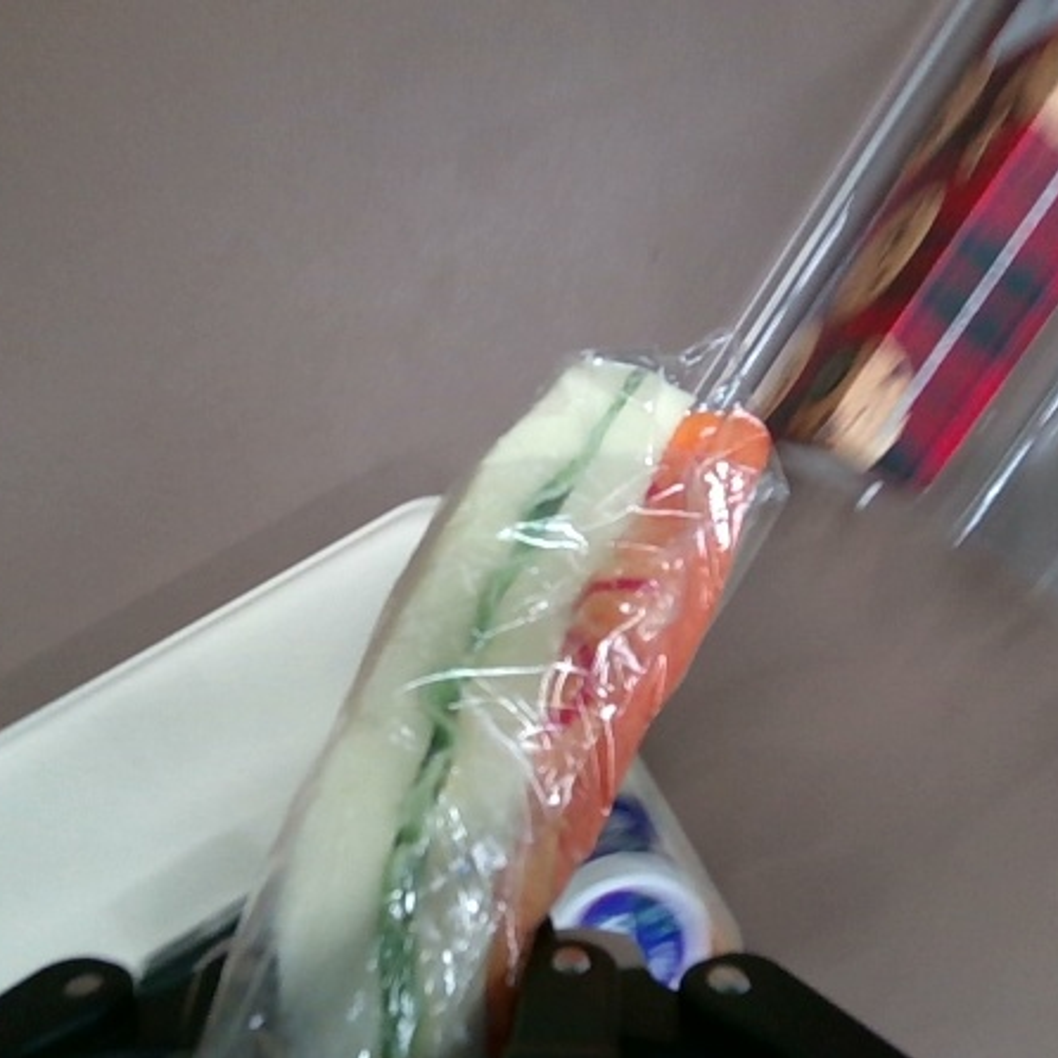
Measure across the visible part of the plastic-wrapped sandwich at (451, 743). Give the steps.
Actual size: about 4.0 cm
Opposite edges: (350, 694), (606, 818)
Size in pixels = sqrt((606 - 350)^2 + (818 - 694)^2) = 284 px
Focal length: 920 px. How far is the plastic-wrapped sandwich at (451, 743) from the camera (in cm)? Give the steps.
Depth = focal length * actual size / size in pixels = 920 * 4.0 / 284 = 13.0 cm
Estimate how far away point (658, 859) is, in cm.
33.5
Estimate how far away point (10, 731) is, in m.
0.39
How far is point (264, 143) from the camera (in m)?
0.36
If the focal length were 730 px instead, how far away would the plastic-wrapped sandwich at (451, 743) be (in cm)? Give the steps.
Depth = focal length * actual size / size in pixels = 730 * 4.0 / 284 = 10.3 cm
